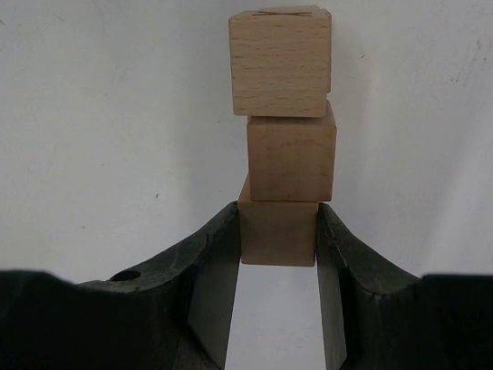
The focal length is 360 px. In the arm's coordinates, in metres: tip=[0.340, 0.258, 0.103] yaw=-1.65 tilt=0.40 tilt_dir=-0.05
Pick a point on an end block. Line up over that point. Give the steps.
End block: pixel (279, 63)
Going straight down, the gripper lands at: (279, 210)
Error right in the picture ~ 0.002 m
Error up in the picture ~ 0.062 m
Picture right, in the arm's axes = (cos(yaw), sin(yaw)) = (cos(-1.65), sin(-1.65)) = (-0.079, -0.997)
Picture up, in the arm's axes = (-sin(yaw), cos(yaw)) = (0.997, -0.079)
Move = error right * picture right + error up * picture up = 0.002 * (-0.079, -0.997) + 0.062 * (0.997, -0.079) = (0.062, -0.007) m
New position = tip + move = (0.340, 0.258) + (0.062, -0.007) = (0.402, 0.251) m
Length of the move = sqrt(0.062**2 + (-0.007)**2) = 0.062 m
Lined up to begin with (within 0.02 m)? 0.062 >= 0.02, so no
